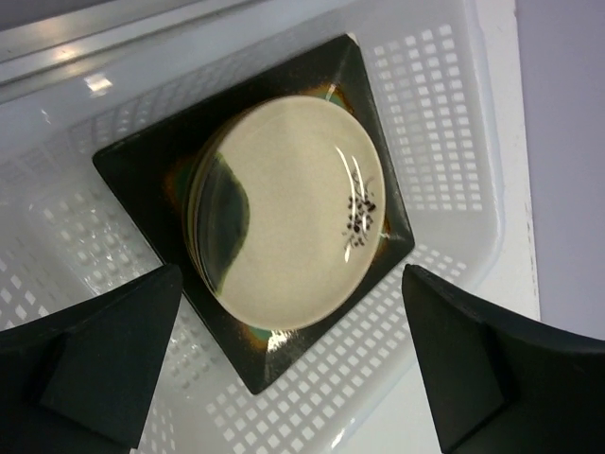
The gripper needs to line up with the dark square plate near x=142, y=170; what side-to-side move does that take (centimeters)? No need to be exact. left by 9 cm
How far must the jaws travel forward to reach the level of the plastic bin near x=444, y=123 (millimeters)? ~180 mm
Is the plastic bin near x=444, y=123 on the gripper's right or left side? right
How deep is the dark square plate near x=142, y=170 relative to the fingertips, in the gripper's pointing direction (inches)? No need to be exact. ~3 in
